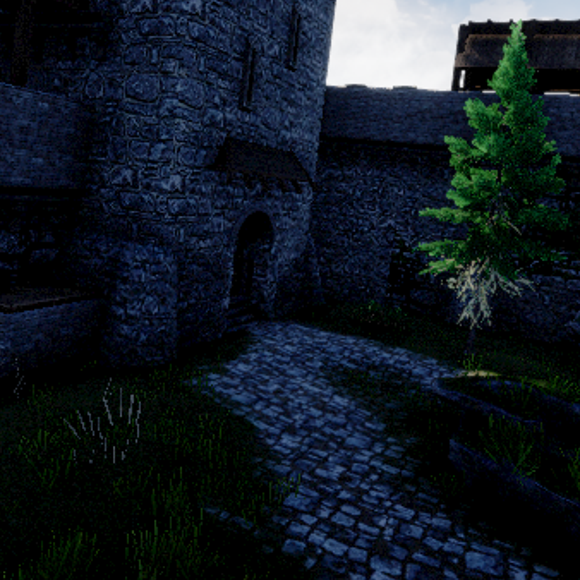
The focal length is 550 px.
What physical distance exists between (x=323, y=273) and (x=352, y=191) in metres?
4.53

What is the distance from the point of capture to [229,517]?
869 cm

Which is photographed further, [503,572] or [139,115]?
[139,115]

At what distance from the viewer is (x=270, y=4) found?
1739cm

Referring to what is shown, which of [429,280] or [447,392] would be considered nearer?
[447,392]

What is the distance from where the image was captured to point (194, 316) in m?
16.7

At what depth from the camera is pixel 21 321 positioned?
43.5ft

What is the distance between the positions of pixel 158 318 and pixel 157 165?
4.17 meters

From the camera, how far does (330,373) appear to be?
632 inches

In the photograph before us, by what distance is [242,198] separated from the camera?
18.5 metres

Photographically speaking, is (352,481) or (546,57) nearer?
(352,481)

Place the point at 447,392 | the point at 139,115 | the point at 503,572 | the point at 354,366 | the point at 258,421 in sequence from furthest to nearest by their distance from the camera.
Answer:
the point at 354,366, the point at 139,115, the point at 258,421, the point at 447,392, the point at 503,572

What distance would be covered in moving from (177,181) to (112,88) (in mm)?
3477

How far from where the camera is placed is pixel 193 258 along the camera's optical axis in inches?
654

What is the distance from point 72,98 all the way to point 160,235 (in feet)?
17.3

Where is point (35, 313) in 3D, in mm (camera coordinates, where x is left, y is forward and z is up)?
(6058, 13547, -463)

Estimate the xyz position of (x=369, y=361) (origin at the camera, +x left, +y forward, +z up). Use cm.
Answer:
(-248, 1733, -207)

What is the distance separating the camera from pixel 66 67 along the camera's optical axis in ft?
53.0

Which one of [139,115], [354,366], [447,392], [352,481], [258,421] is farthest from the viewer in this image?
[354,366]

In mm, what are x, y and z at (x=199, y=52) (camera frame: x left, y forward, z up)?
(2546, 14776, 6755)

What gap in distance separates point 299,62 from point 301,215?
6231mm

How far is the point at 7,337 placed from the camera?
13.0m

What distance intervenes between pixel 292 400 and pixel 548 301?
15538mm
